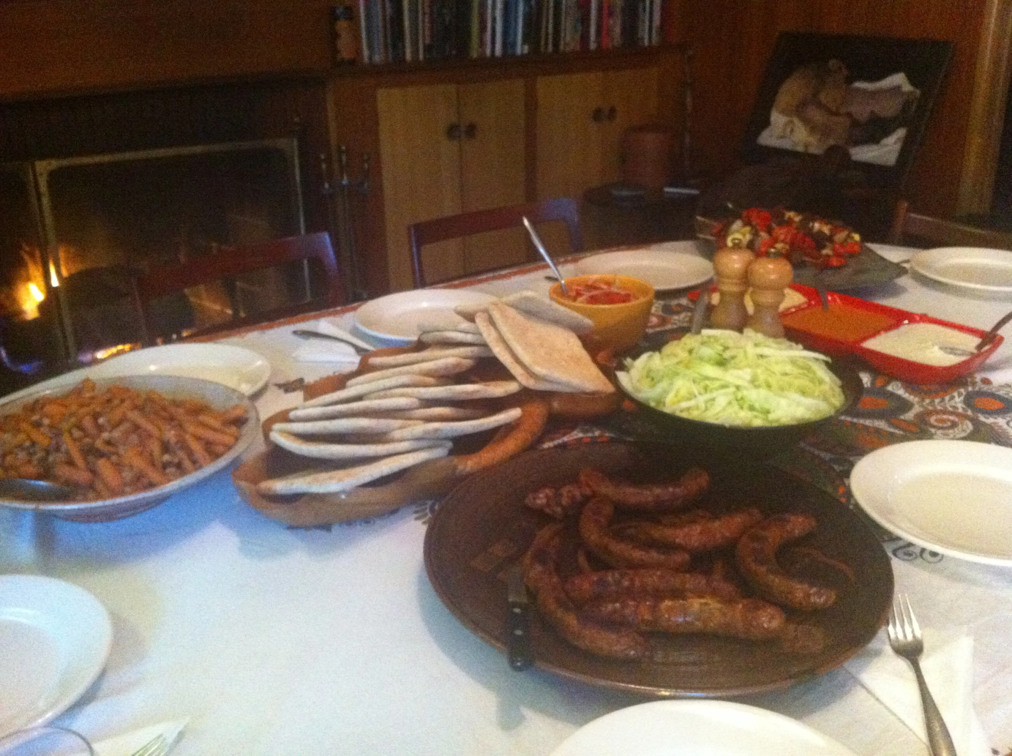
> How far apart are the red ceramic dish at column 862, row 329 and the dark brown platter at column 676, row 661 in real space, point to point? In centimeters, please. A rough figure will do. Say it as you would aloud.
Seventy-five centimetres
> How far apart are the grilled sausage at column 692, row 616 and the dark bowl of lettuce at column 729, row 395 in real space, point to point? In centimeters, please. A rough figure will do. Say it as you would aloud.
Thirty-seven centimetres
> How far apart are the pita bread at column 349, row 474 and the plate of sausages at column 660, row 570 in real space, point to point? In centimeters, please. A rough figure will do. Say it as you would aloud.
Thirty centimetres
